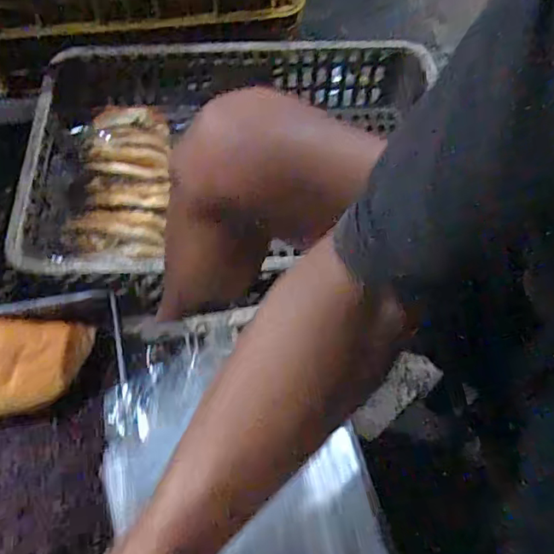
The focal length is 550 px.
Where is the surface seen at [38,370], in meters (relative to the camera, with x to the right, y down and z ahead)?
(-0.196, 0.077, 0.447)

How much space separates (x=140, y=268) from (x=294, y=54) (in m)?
0.447

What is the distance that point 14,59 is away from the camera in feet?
2.839

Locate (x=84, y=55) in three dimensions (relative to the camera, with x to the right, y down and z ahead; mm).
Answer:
(-301, -346, 836)

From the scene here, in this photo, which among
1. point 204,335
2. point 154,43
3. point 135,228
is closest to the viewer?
point 204,335

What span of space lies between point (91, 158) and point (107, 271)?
0.751 ft

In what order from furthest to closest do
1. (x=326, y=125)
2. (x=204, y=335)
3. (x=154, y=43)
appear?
(x=154, y=43) > (x=204, y=335) > (x=326, y=125)

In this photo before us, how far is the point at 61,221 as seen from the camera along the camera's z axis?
734 millimetres

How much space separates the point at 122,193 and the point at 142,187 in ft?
0.107

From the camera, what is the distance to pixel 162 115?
89.0 cm

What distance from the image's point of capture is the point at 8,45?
84.4 cm

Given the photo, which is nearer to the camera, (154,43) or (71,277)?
(71,277)

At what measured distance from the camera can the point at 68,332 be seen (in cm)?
48.6

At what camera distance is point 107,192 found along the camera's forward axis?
30.81 inches

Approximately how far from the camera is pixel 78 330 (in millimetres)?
495

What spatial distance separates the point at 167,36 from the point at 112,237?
361 millimetres

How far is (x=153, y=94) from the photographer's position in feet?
2.925

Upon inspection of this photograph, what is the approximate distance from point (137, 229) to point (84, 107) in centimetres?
24.6

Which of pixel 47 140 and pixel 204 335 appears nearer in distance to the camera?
pixel 204 335

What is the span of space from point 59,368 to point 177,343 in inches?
4.50

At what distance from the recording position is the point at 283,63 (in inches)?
34.95

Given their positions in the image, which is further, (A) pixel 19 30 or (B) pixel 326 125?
(A) pixel 19 30

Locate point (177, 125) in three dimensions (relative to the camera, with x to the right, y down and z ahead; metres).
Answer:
(-0.168, -0.257, 0.915)
